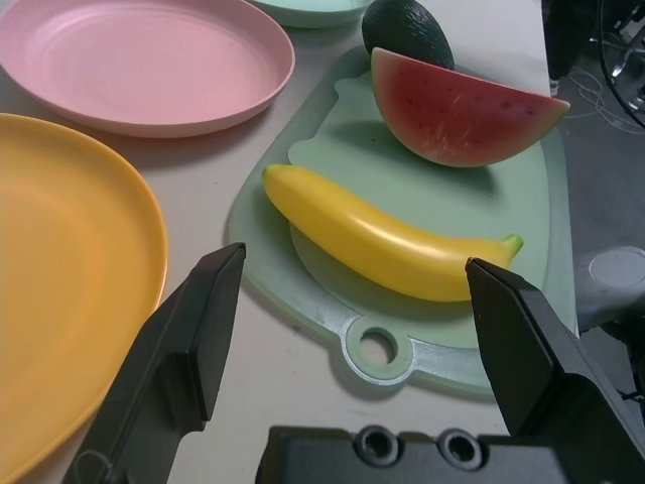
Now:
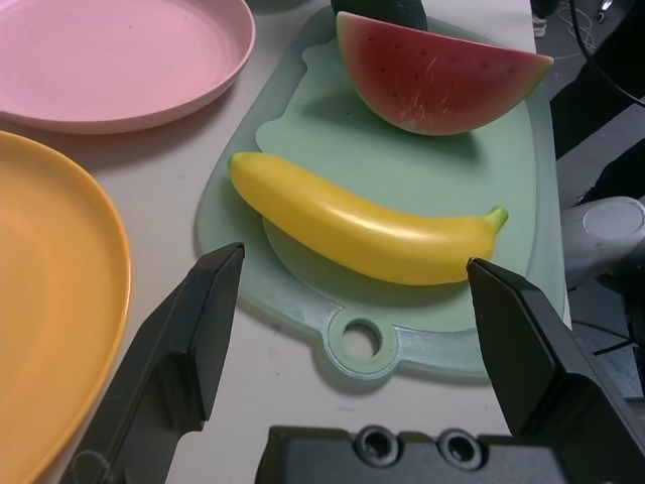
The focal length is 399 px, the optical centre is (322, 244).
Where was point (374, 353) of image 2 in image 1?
[389, 361]
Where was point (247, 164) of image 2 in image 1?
[281, 174]
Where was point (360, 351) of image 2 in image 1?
[376, 358]
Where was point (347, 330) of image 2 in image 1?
[364, 337]
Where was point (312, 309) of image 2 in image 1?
[332, 313]
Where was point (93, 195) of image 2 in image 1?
[137, 189]
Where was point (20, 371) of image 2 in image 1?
[54, 343]
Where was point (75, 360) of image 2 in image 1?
[106, 338]
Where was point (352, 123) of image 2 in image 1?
[377, 149]
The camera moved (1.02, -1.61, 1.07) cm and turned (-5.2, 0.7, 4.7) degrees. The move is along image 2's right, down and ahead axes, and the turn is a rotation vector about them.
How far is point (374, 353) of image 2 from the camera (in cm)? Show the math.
In image 1: (389, 361)
Lens distortion: small
With the camera's turn undone = (389, 361) rotated by (5.2, -0.7, -4.7) degrees = (390, 317)
Parallax in y = 317 - 353 = -36 px
Pixels from centre = 317 - 244 = 73 px
Depth = (focal length * move down - pixels from centre * move ahead) / parallax = (399 * (-1.61) - 73 * 1.07) / (-36) = (-642.39 - 78.11) / (-36) = -720.5 / (-36) = 20.0 cm
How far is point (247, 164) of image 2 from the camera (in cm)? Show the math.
In image 1: (281, 174)
Lens distortion: small
With the camera's turn undone = (281, 174) rotated by (5.2, -0.7, -4.7) degrees = (268, 140)
Parallax in y = 140 - 164 = -24 px
Pixels from centre = 140 - 244 = -104 px
Depth = (focal length * move down - pixels from centre * move ahead) / parallax = (399 * (-1.61) - (-104) * 1.07) / (-24) = (-642.39 - (-111.28)) / (-24) = -531.11 / (-24) = 22.1 cm
